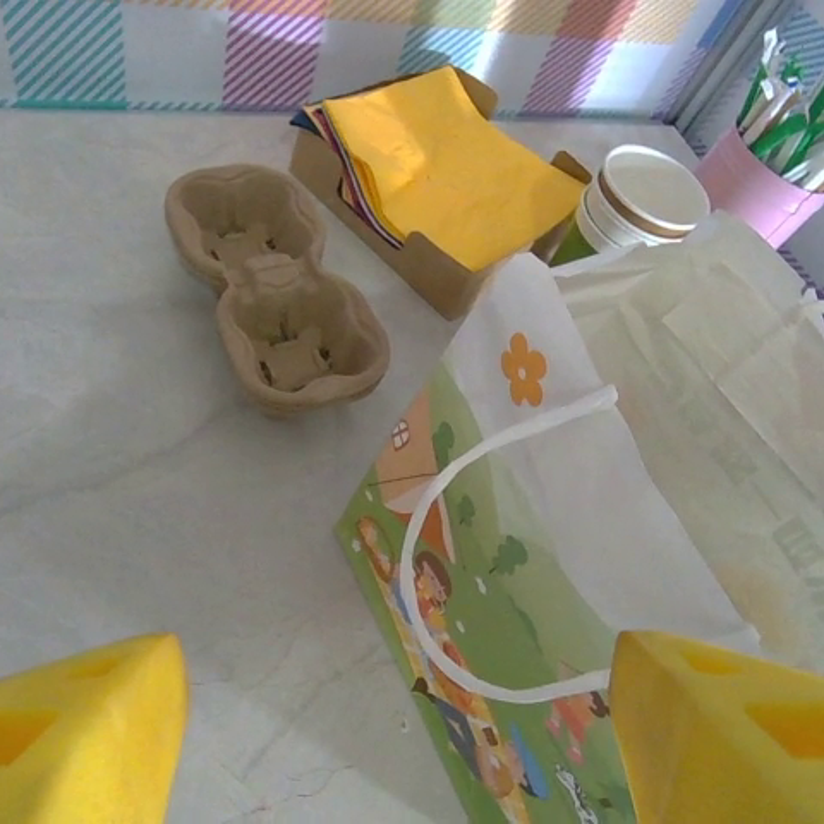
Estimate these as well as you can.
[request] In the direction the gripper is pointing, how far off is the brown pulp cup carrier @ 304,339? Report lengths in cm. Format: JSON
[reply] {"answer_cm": 39.9}
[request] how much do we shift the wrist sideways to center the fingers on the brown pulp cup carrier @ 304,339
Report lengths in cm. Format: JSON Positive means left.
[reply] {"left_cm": 6.3}
